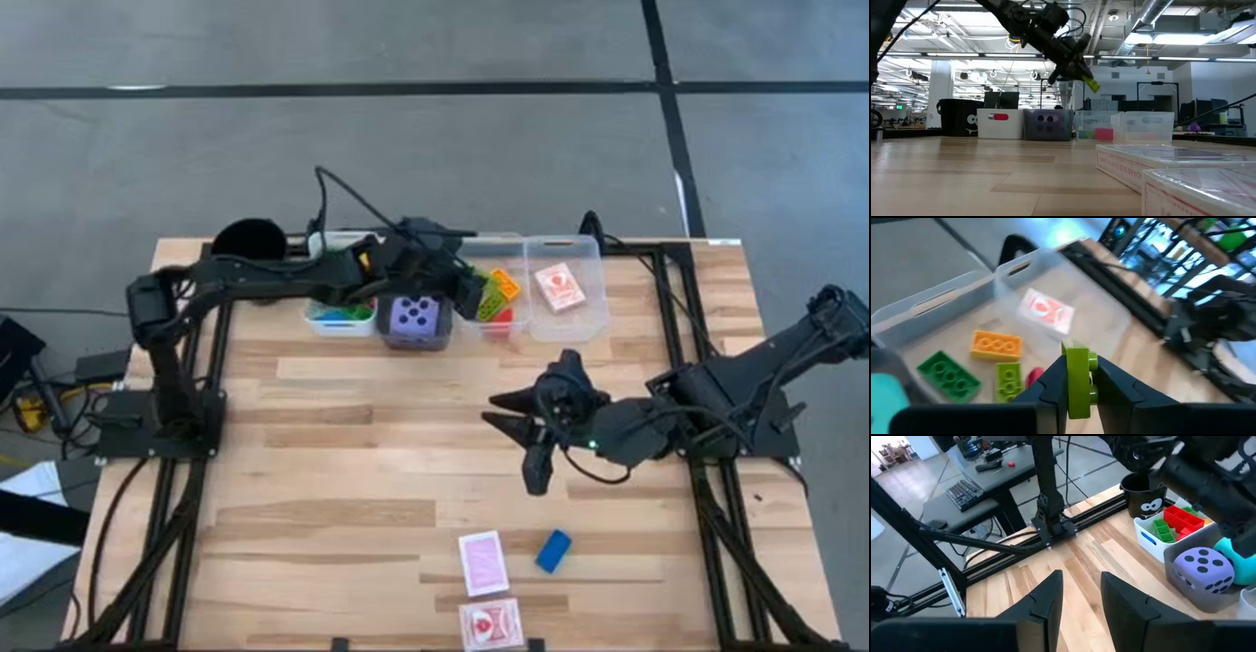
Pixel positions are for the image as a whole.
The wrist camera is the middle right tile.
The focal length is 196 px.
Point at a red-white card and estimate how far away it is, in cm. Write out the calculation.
Location: (1046, 310)
Edges: (1022, 301), (1070, 323)
Size in the image = √((1070 − 1022)² + (323 − 301)²) = 53 px
True size ≈ 9.1 cm
Depth = focal length × true size / size in the image = 196 × 9.1 / 53 = 33.7 cm
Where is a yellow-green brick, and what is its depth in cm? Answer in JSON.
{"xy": [1077, 380], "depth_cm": 8.6}
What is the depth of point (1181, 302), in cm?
55.9
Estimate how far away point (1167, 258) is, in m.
2.473
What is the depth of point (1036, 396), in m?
0.060
